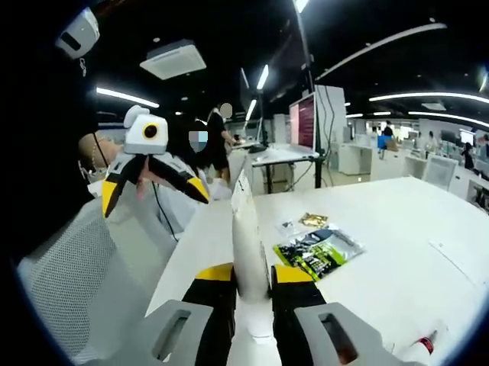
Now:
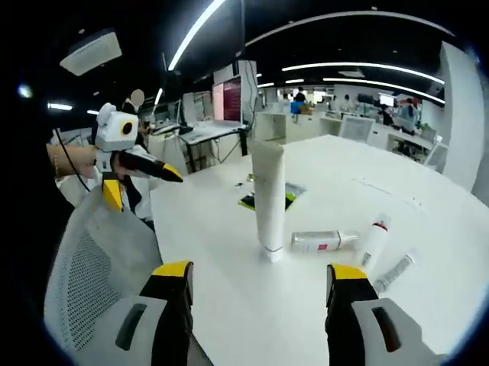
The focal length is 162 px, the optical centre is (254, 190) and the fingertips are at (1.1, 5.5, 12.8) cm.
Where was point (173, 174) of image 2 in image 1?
[197, 192]
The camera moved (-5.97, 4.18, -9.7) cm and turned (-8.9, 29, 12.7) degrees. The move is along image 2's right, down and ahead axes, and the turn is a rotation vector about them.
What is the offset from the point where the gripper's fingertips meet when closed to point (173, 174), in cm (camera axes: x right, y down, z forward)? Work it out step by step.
In image 1: (197, 192)
Lens distortion: small
Without the rotation = (197, 192) rotated by (8.9, -29, -12.7) degrees = (71, 192)
Shift in x = 71 - 173 = -102 px
Pixels from centre = 71 - 254 = -183 px
Depth = (focal length × move right - pixels from centre × move ahead) / shift = (162 × (-5.97) - (-183) × (-9.7)) / (-102) = (-967.14 - 1775.1) / (-102) = -2742.24 / (-102) = 26.9 cm
Right of the camera ≈ -15.0 cm
Down from the camera ≈ -2.9 cm
From the fingertips = (right, down, depth) - fingertips = (-15.0, -2.9, 26.9) - (1.1, 5.5, 12.8) = (-16.1, -8.4, 14.1) cm
Would the fingertips close on that exact spot? no
